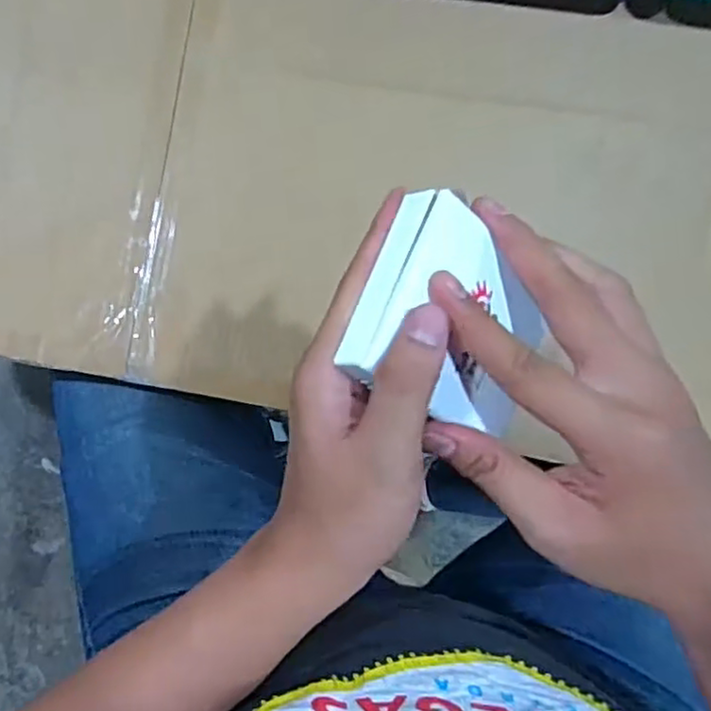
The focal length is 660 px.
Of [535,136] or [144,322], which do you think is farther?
[535,136]

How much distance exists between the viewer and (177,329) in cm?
52.1

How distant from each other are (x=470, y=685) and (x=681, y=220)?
41.3cm

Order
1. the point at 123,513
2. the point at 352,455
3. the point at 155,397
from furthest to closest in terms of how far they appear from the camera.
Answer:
the point at 155,397
the point at 123,513
the point at 352,455

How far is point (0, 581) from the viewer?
1.20 meters

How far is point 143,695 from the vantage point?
29.8cm

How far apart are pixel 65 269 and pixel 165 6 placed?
233 mm

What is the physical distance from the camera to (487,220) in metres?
0.31

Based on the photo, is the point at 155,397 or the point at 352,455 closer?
the point at 352,455

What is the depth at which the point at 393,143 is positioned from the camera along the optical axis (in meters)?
0.58

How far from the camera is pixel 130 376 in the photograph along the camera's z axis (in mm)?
518

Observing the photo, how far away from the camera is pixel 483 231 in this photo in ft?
0.99

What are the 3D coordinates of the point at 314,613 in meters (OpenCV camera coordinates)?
(-0.023, 0.117, 0.305)

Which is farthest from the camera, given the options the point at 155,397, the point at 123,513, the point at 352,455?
the point at 155,397

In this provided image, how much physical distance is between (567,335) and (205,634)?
0.21m

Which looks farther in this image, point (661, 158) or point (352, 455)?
point (661, 158)

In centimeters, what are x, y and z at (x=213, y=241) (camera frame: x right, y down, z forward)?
(-12.2, -9.4, 53.2)

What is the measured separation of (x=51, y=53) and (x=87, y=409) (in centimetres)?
30.3

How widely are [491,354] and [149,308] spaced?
0.33 metres

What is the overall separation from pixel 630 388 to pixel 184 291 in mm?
341

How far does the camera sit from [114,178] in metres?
0.52

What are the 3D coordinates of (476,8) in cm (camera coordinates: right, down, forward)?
(8.6, -27.8, 56.3)

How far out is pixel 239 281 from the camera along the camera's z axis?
0.53m
